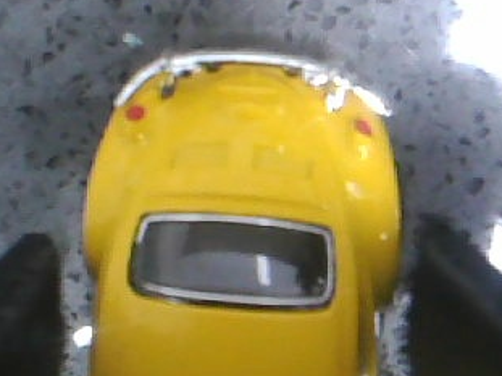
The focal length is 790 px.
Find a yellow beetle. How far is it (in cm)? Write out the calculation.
Position in the image: (244, 205)
Edge pixels: (97, 285), (394, 285)
Size in pixels = 394 - 97 = 297 px
Real size ≈ 3.9 cm
Distance from the camera = focal length · real size / size in pixels = 790 · 3.9 / 297 = 10.4 cm
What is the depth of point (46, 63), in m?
0.126
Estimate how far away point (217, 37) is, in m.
0.123
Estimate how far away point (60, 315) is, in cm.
10.5
